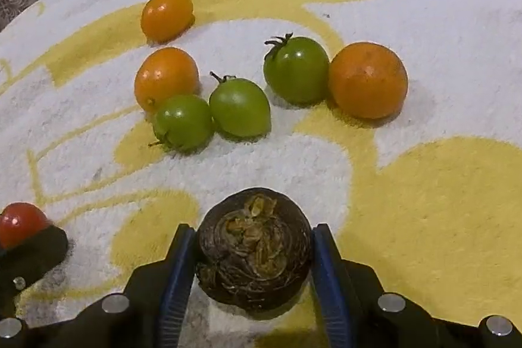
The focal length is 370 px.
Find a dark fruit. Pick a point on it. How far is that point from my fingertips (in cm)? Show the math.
Where the fingertips would meet: pixel (252, 244), depth ≈ 12.9 cm
Dark fruit: pixel (255, 243), depth ≈ 10.6 cm
Ahead = object depth - fingertip depth = 10.6 - 12.9 = -2.3 cm
Right of the fingertips ≈ 0.1 cm
Down from the fingertips ≈ -0.7 cm
Straight-line distance = √(ahead² + right² + down²) = √((-2.3)² + 0.1² + (-0.7)²) = 2.4 cm
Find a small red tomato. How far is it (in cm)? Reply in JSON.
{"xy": [21, 219], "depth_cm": 14.2}
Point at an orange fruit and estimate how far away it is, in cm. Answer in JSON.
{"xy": [368, 80], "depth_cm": 15.9}
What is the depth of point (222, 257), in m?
0.107
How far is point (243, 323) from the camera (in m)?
0.123
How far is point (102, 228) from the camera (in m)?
0.164
